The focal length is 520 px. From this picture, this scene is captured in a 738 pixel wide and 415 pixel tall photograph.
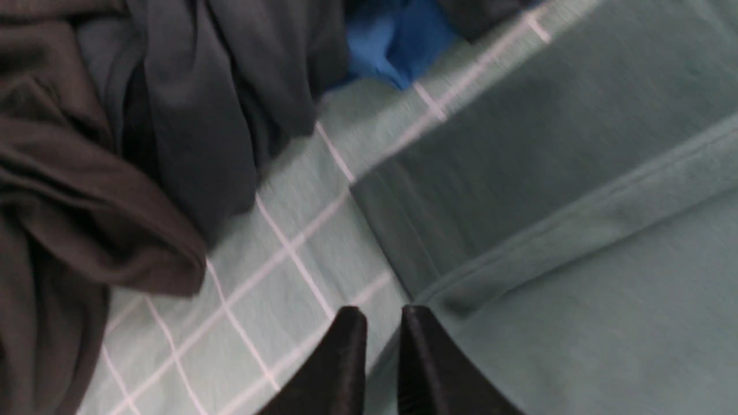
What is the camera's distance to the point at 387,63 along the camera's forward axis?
0.690 feet

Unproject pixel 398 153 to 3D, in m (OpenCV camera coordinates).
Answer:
(0.012, -0.028, 0.235)

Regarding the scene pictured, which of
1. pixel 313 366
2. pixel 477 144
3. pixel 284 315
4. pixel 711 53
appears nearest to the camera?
pixel 313 366

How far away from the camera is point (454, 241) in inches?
8.79

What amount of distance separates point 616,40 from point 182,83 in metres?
0.162

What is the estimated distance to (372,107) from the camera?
0.243m

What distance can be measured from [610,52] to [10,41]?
238 mm

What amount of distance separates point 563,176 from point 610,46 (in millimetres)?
51

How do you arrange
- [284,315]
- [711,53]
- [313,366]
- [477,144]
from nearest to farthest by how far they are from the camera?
[313,366], [711,53], [477,144], [284,315]

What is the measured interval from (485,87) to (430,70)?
0.026m

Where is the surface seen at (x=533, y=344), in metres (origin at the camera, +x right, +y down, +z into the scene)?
(0.064, 0.052, 0.208)

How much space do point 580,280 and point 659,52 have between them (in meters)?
0.088

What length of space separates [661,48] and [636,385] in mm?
123

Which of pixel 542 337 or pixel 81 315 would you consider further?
pixel 81 315

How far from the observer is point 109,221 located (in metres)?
0.222

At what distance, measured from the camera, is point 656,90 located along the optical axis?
0.190 meters

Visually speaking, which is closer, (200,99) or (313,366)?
(313,366)

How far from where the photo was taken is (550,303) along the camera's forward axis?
0.677ft

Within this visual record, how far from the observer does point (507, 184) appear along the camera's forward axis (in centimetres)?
21.4

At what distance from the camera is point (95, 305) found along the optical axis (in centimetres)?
28.4

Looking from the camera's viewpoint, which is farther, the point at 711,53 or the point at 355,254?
the point at 355,254

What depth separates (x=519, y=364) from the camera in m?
0.210

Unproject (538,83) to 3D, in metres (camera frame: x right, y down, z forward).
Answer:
(0.066, -0.052, 0.209)
